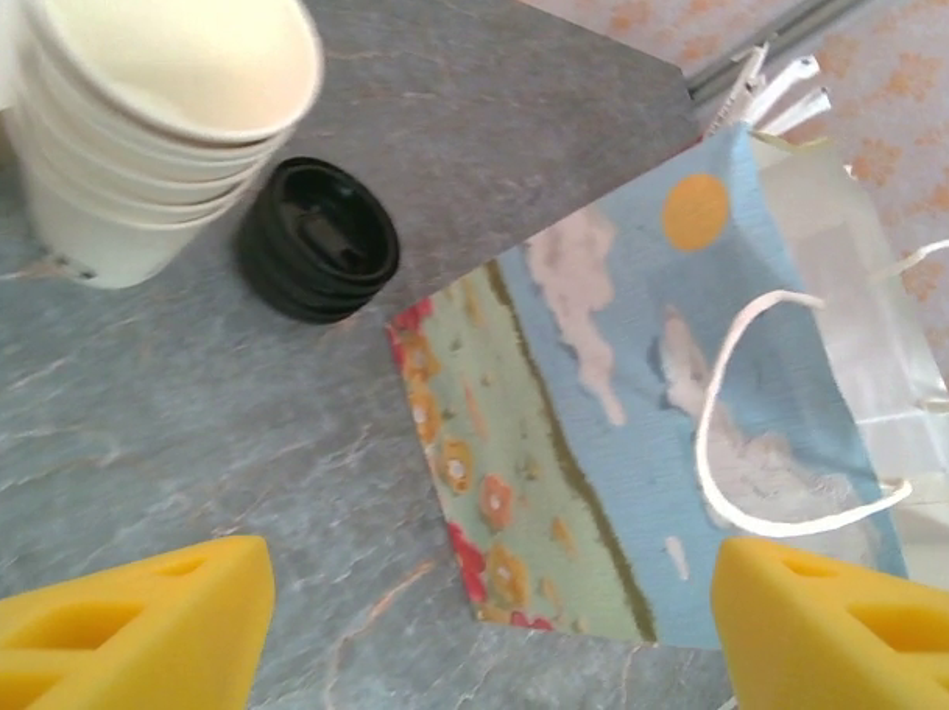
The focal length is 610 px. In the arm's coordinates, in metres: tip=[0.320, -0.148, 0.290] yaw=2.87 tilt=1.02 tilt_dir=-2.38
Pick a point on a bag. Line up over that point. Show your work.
Bag: at (564, 366)
Going straight down, the gripper lands at: (131, 574)
Error right in the image ~ 0.150 m
Error up in the image ~ 0.096 m
Image right, in the arm's axes = (cos(yaw), sin(yaw)) = (cos(2.87), sin(2.87)) = (-0.963, 0.268)
Image up, in the arm's axes = (-sin(yaw), cos(yaw)) = (-0.268, -0.963)
Move = error right * image right + error up * image up = 0.150 * (-0.963, 0.268) + 0.096 * (-0.268, -0.963) = (-0.170, -0.052) m
New position = tip + move = (0.320, -0.148) + (-0.170, -0.052) = (0.150, -0.200) m
Length of the move = sqrt((-0.170)**2 + (-0.052)**2) = 0.178 m
Lined up to begin with (within 0.02 m)? 0.178 >= 0.02, so no
